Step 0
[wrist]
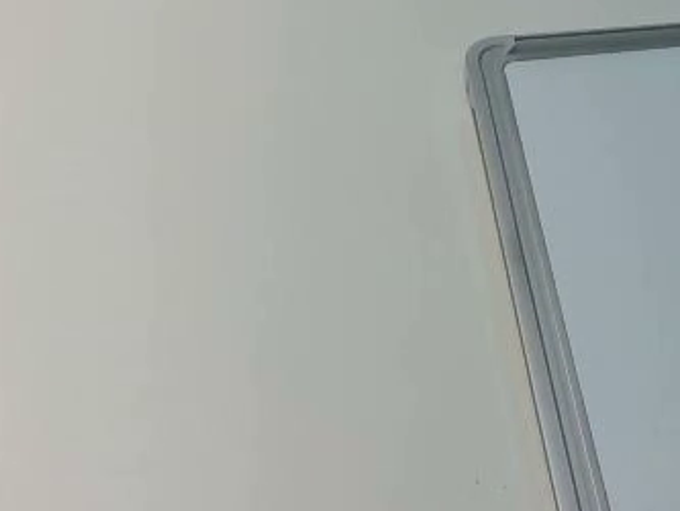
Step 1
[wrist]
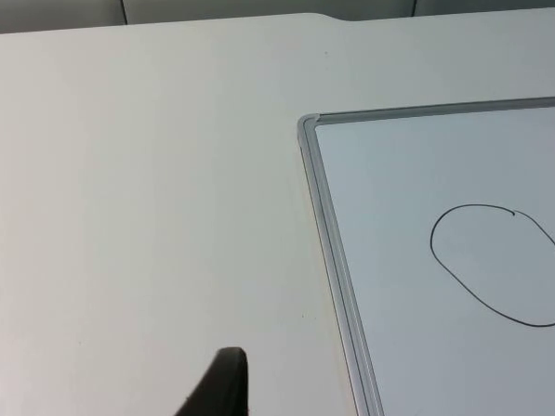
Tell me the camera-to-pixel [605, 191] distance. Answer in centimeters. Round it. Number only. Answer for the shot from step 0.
53
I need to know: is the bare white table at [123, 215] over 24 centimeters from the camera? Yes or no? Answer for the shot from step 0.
Yes
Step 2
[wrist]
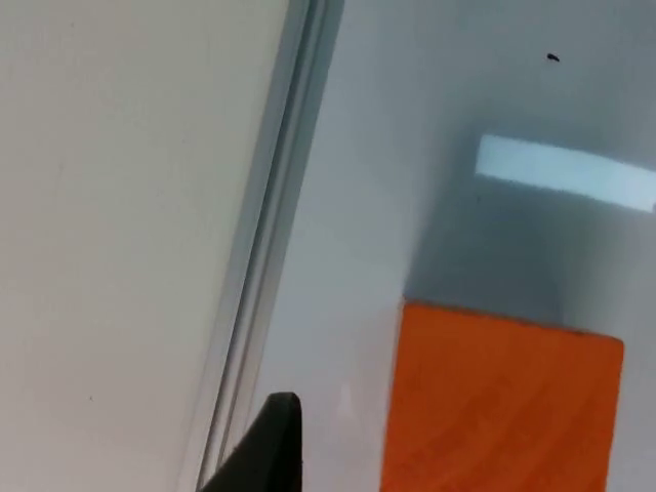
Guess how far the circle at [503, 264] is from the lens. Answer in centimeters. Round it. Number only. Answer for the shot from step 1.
47
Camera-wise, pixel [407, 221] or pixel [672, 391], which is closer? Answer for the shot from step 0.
pixel [672, 391]
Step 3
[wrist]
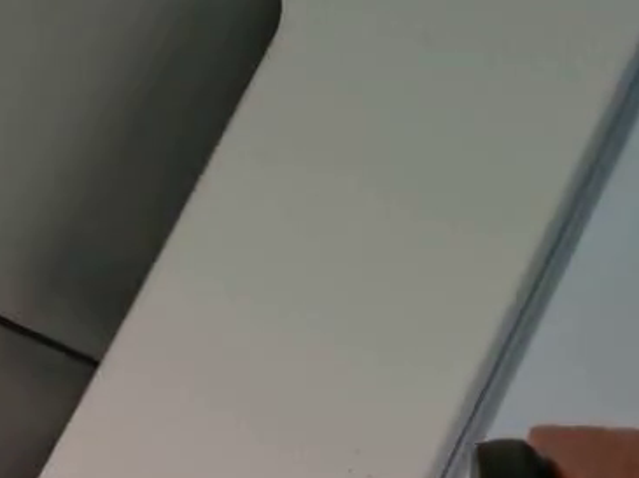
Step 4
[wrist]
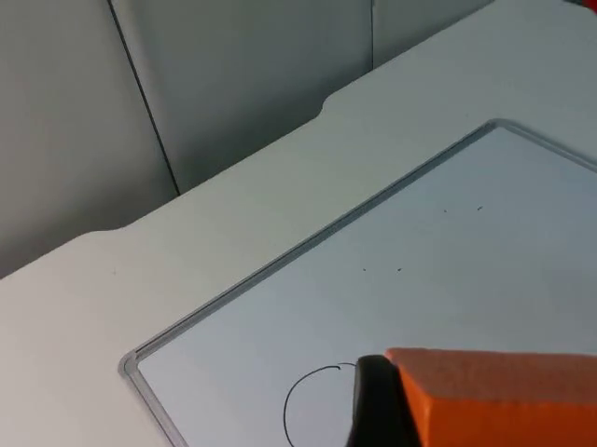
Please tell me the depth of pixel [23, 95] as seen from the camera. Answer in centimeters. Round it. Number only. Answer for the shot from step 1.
64
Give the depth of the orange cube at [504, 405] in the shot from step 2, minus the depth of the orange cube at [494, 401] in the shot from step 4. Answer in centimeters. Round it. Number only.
7
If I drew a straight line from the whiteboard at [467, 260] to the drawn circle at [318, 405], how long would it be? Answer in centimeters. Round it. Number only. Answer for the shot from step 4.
23
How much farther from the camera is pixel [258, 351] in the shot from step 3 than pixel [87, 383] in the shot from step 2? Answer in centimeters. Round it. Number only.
36
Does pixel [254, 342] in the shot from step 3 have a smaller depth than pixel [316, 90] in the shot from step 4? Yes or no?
Yes
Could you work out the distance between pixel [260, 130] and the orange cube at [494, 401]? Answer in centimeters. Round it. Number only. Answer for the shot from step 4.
84
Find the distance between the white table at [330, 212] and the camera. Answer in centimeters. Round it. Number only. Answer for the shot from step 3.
58
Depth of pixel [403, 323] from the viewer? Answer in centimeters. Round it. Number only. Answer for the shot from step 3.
55
